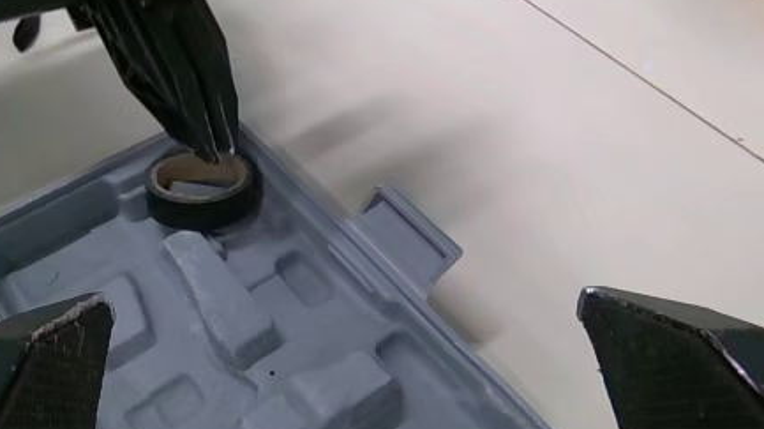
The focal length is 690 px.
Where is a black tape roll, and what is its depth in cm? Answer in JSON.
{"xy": [233, 179], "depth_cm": 27.3}
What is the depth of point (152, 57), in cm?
22.9
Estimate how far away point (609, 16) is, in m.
0.358
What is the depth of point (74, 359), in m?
0.087
